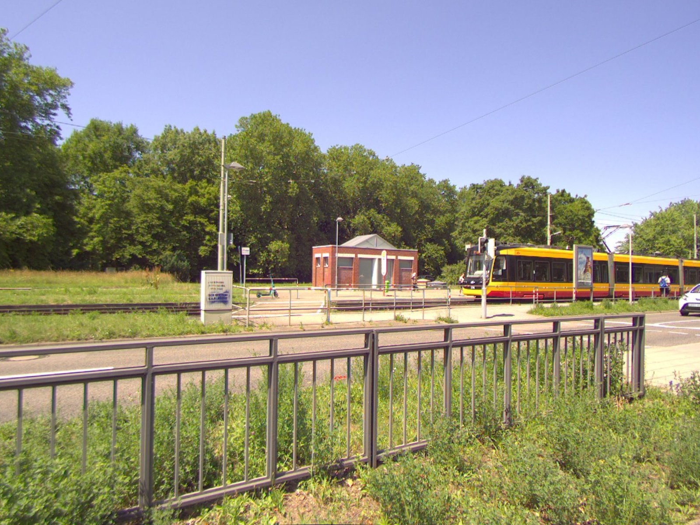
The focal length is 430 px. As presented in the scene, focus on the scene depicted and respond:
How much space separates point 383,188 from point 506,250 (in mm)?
45385

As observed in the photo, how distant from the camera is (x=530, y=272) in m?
27.7

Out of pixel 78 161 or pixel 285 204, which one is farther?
pixel 78 161

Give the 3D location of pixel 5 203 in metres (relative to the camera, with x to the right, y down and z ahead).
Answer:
(-30.77, -5.03, 36.96)

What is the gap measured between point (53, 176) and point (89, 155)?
1975 centimetres

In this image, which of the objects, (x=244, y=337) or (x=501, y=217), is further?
(x=501, y=217)

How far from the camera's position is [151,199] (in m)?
46.0

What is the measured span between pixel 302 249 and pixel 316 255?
2634 cm

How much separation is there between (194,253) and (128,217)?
8.91 metres

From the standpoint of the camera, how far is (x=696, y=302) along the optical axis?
19.8m

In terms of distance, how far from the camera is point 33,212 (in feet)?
118

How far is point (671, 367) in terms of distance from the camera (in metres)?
6.69

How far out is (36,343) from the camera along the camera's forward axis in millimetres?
8333

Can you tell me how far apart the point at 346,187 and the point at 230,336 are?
59.4m

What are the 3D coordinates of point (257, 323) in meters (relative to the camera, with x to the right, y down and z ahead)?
(-2.49, 1.58, 11.45)

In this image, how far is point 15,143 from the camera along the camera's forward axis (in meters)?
39.4

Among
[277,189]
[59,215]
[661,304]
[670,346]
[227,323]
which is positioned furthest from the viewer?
[277,189]

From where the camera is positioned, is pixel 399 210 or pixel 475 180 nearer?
pixel 475 180

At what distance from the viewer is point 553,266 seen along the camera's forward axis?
32943 mm

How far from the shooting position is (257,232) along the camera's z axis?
52.9 meters

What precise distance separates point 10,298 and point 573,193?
83.8 meters

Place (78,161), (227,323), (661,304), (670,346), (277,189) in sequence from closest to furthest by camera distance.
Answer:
(670,346) < (227,323) < (661,304) < (277,189) < (78,161)

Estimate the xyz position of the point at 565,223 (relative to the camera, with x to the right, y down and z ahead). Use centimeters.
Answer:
(3323, -580, 6847)
